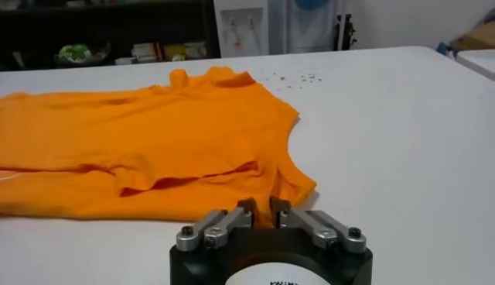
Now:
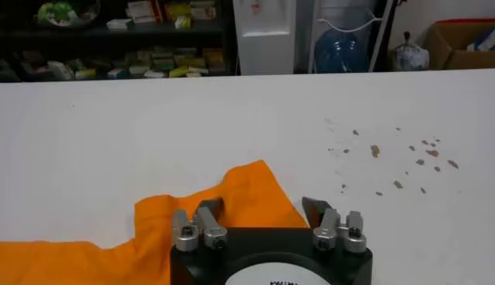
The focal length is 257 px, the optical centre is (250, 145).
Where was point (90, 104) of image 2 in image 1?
[118, 73]
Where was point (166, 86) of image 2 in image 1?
[167, 64]
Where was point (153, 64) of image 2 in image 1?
hidden
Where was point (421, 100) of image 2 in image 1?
[316, 61]
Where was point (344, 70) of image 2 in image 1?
hidden
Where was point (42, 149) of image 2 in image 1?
[92, 89]
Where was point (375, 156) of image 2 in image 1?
[281, 80]
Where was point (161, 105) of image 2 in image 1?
[163, 71]
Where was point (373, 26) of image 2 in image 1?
hidden
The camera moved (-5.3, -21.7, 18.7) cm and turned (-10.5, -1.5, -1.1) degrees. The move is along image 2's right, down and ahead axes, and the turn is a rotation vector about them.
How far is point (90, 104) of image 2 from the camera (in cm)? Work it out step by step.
Match in image 1: (118, 73)
Lens distortion: small
With the camera's turn undone = (118, 73) rotated by (10.5, 1.5, 1.1) degrees = (119, 18)
Shift in y = 18 - 104 = -86 px
Pixels from centre = 18 - 145 = -127 px
Depth = (focal length * move down - pixels from centre * move ahead) / shift = (257 * (-21.7) - (-127) * 18.7) / (-86) = (-5576.9 - (-2374.9)) / (-86) = -3202 / (-86) = 37.2 cm
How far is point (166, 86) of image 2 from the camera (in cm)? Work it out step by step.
Match in image 1: (167, 64)
Lens distortion: small
With the camera's turn undone = (167, 64) rotated by (10.5, 1.5, 1.1) degrees = (170, 8)
Shift in y = 8 - 86 = -78 px
Pixels from centre = 8 - 145 = -137 px
Depth = (focal length * move down - pixels from centre * move ahead) / shift = (257 * (-21.7) - (-137) * 18.7) / (-78) = (-5576.9 - (-2561.9)) / (-78) = -3015 / (-78) = 38.7 cm
